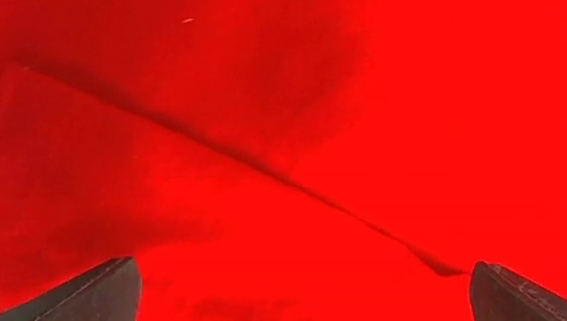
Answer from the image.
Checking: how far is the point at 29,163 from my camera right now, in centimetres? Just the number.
14.8
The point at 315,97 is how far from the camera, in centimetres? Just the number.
17.0
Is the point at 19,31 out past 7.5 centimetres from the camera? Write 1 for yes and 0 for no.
1
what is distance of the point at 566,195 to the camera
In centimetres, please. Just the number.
23.5
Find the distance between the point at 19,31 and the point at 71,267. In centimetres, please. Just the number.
6.7
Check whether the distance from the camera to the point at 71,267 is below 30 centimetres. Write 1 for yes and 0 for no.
1
